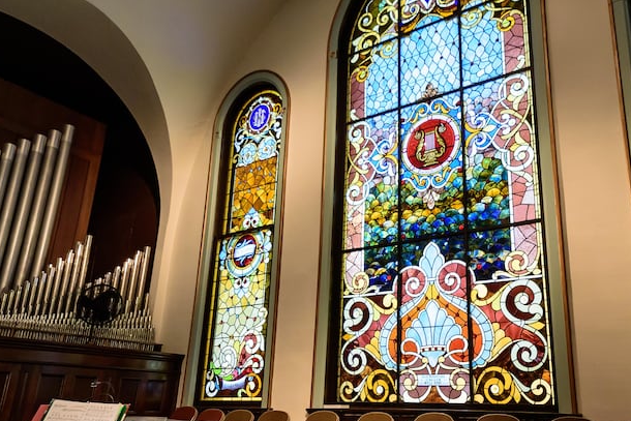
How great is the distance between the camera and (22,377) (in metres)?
5.20

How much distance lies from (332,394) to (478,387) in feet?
4.70

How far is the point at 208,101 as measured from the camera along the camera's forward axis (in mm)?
7665

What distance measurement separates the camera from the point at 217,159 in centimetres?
735

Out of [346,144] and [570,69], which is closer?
[570,69]

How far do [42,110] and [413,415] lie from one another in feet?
18.4

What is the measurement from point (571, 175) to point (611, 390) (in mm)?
1686

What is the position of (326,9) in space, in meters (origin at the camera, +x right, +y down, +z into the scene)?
(0.19, -2.34, 6.95)

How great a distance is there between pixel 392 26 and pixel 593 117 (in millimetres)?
2583

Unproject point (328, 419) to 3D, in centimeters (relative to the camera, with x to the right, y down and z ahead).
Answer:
(15, 181, 510)

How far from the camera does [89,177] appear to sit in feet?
24.6

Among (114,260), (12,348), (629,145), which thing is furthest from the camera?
(114,260)

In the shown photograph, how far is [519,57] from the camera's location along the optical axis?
5.29m

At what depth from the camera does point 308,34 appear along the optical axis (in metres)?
7.02

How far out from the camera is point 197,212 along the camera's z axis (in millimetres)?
7280

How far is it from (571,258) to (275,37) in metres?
4.59

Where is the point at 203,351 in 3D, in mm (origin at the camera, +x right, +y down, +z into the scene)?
(-1157, 1533, 6603)

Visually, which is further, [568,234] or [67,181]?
[67,181]

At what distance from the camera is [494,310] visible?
4685 millimetres

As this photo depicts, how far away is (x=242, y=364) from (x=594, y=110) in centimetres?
422

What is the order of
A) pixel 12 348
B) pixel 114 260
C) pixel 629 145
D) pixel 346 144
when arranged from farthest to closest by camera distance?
1. pixel 114 260
2. pixel 346 144
3. pixel 12 348
4. pixel 629 145

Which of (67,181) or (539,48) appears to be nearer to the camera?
(539,48)

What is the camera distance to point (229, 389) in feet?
20.6
